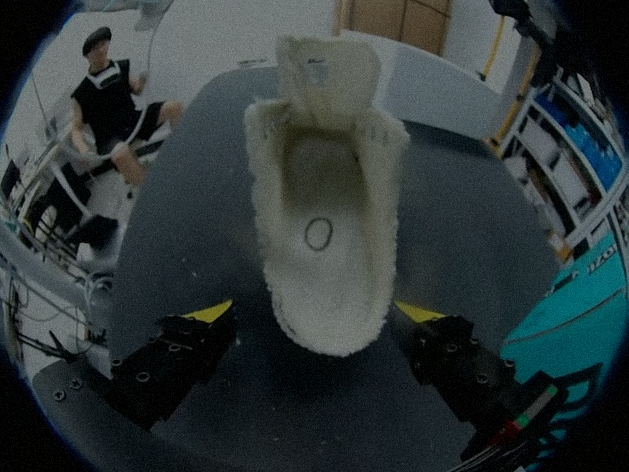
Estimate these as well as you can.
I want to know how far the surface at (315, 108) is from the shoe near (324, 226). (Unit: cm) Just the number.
10.5
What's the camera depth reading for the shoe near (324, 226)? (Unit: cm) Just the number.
17.2
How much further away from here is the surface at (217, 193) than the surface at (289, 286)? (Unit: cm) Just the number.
5.3
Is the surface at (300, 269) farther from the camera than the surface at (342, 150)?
No.
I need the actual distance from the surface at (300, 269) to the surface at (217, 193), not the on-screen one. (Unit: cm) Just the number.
12.0
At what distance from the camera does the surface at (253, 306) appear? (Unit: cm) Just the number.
14.2
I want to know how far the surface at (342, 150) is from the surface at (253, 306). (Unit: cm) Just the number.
18.7
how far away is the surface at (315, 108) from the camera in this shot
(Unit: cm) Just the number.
16.1
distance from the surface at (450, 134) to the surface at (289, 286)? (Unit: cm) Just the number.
42.4
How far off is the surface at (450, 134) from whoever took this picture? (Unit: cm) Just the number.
32.7
